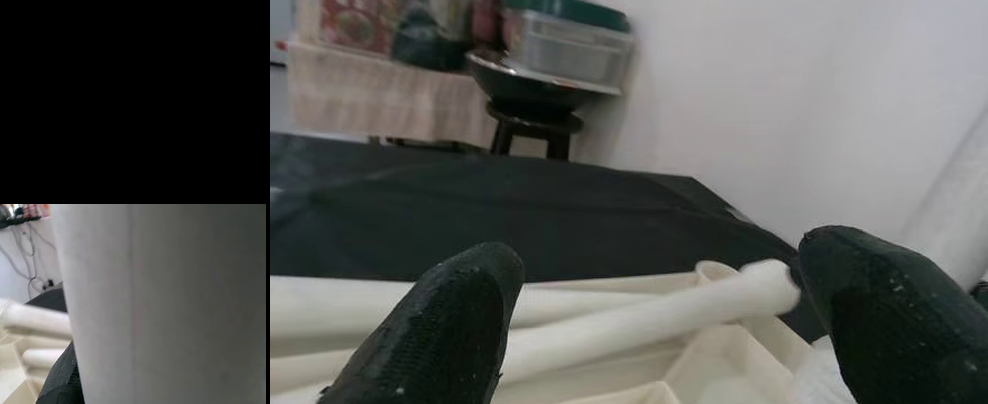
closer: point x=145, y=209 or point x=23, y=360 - Point x=145, y=209.
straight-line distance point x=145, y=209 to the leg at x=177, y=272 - 0.013 metres.
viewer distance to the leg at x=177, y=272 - 0.043 metres.
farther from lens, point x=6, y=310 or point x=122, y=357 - Point x=6, y=310.
